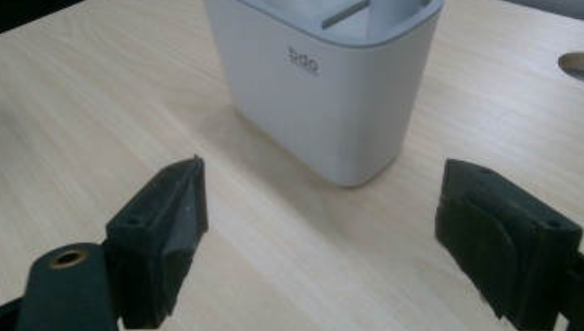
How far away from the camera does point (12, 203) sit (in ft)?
0.830

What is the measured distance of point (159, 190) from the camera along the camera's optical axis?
0.079m

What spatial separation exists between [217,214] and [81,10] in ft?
1.282

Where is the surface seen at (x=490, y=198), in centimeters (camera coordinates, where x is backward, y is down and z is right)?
(-7.9, 0.7, 4.5)

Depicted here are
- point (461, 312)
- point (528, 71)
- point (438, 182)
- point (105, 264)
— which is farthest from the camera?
point (528, 71)

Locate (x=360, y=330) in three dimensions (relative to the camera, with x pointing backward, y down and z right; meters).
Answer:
(-0.185, 0.086, 0.036)

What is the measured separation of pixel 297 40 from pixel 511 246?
134 mm

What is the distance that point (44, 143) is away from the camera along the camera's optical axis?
290 mm

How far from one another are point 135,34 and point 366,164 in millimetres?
324

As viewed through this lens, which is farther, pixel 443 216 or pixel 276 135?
pixel 276 135

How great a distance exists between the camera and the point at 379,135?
208 mm

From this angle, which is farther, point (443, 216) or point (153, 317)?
point (443, 216)

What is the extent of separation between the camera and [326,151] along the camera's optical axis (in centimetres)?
22.0

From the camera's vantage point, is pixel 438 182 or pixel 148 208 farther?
pixel 438 182

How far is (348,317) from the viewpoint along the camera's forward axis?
190 mm

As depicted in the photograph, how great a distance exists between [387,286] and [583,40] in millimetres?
332

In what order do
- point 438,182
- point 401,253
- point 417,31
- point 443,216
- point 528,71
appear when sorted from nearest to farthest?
point 443,216 < point 417,31 < point 401,253 < point 438,182 < point 528,71

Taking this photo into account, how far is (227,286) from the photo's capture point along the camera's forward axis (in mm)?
204

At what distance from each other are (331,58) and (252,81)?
9.0 centimetres

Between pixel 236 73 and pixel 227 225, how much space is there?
109 mm

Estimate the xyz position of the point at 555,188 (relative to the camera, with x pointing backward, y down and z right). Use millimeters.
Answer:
(-233, 15, 177)

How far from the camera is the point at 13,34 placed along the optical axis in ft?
1.366

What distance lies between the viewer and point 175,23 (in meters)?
0.407
